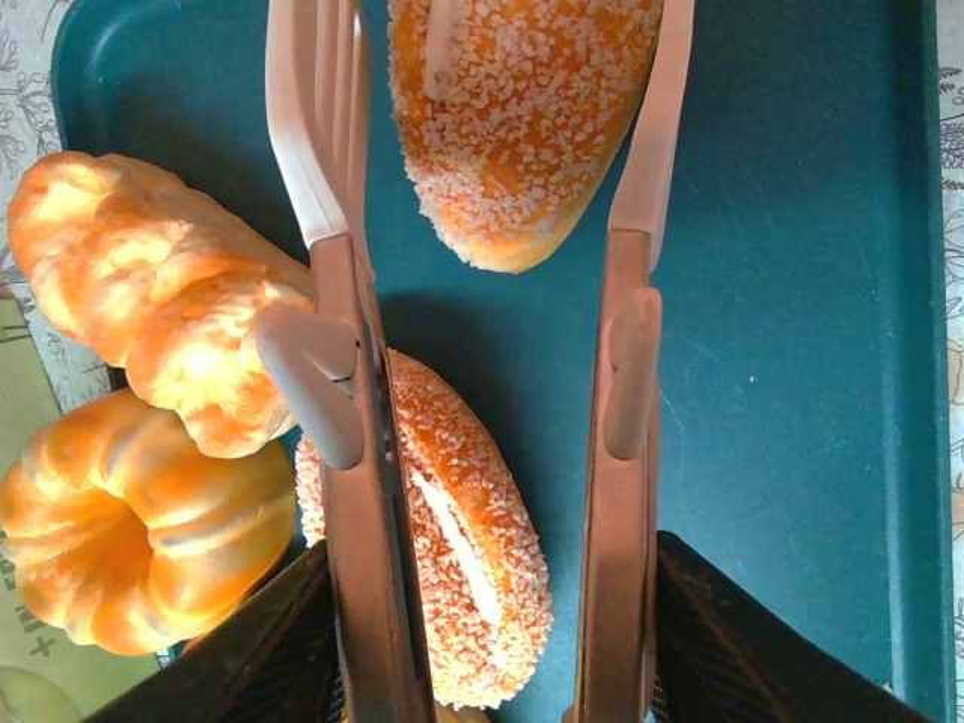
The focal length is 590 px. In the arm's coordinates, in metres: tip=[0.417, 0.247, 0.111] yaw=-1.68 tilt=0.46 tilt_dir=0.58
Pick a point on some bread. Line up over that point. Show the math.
Bread: at (484, 573)
Spot straight below the gripper: (581, 435)
Error right in the picture ~ -0.018 m
Error up in the picture ~ -0.027 m
Picture right, in the arm's axes = (cos(yaw), sin(yaw)) = (cos(-1.68), sin(-1.68)) = (-0.109, -0.994)
Picture up, in the arm's axes = (-sin(yaw), cos(yaw)) = (0.994, -0.109)
Move = error right * picture right + error up * picture up = -0.018 * (-0.109, -0.994) + (-0.027) * (0.994, -0.109) = (-0.025, 0.021) m
New position = tip + move = (0.417, 0.247) + (-0.025, 0.021) = (0.392, 0.268) m
Distance to move = sqrt((-0.025)**2 + 0.021**2) = 0.033 m
Lined up before the move (within 0.02 m)? 0.033 >= 0.02, so no
